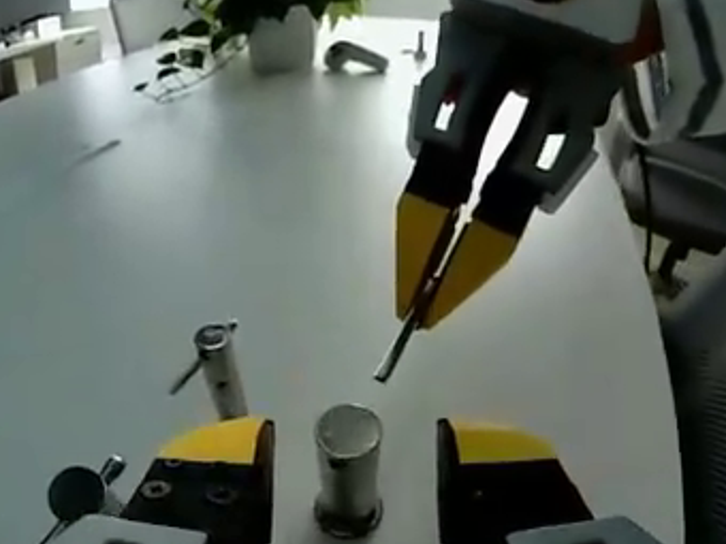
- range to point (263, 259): 12.0 in
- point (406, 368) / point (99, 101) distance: 28.8 in
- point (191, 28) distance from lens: 25.8 in
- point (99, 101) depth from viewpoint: 25.9 in
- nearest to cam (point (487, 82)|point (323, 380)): Point (487, 82)
